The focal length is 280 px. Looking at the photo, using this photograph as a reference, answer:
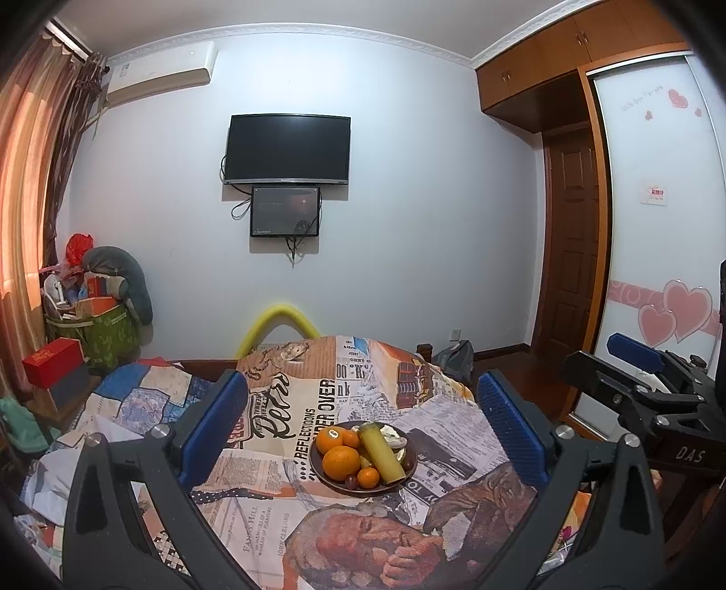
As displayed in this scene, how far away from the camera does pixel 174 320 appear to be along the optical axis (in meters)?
1.457

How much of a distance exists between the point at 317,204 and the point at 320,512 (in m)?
1.465

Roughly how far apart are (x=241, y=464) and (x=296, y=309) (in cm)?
131.0

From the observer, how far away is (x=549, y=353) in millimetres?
1988

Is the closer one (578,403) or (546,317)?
(578,403)

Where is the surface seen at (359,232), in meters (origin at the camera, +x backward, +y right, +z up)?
(-1.683, -0.029, 0.369)

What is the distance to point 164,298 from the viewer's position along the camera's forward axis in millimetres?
1415

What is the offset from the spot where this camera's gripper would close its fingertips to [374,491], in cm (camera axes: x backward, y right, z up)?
(-22.1, 1.7, -27.2)

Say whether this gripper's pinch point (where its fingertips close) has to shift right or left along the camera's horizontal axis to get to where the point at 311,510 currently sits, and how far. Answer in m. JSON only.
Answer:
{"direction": "left", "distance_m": 0.076}

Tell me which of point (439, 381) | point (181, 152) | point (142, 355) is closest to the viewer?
point (439, 381)

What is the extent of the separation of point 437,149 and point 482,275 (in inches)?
39.14

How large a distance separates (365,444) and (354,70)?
2.035 meters

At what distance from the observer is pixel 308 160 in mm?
1449

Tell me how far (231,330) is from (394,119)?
5.630 feet

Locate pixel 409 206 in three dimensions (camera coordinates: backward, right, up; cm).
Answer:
(-173.8, 29.2, 55.9)

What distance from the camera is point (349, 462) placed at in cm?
38.1

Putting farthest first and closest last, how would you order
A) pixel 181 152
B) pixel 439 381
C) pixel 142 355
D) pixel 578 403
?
pixel 142 355 > pixel 181 152 > pixel 578 403 > pixel 439 381

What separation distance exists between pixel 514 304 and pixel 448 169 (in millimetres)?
1273

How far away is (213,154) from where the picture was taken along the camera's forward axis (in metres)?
1.347

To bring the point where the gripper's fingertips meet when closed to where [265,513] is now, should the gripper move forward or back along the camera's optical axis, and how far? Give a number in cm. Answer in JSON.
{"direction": "forward", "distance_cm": 15.5}

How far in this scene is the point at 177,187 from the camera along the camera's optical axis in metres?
1.321

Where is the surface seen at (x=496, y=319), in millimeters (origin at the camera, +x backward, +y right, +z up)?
(-2148, 1106, -220)

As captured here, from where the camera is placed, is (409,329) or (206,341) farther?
(409,329)

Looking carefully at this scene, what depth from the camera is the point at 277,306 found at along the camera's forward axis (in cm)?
161.3

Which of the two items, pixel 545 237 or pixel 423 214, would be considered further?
pixel 545 237

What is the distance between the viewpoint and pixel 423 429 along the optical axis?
52.5 centimetres

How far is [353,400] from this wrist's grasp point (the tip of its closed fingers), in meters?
0.600
